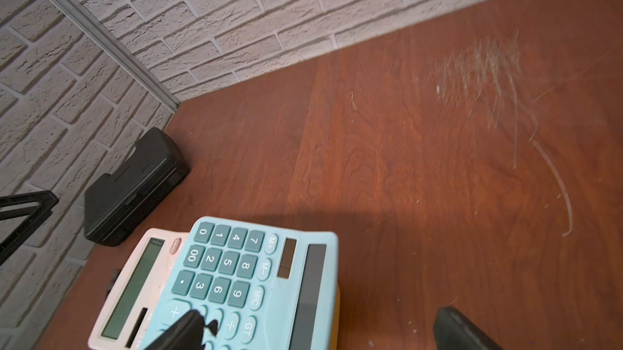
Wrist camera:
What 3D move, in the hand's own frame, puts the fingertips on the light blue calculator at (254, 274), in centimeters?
5.9 cm to the left, then 6.7 cm down, then 9.0 cm forward
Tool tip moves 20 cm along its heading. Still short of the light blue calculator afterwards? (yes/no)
No
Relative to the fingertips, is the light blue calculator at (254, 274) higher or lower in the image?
Higher
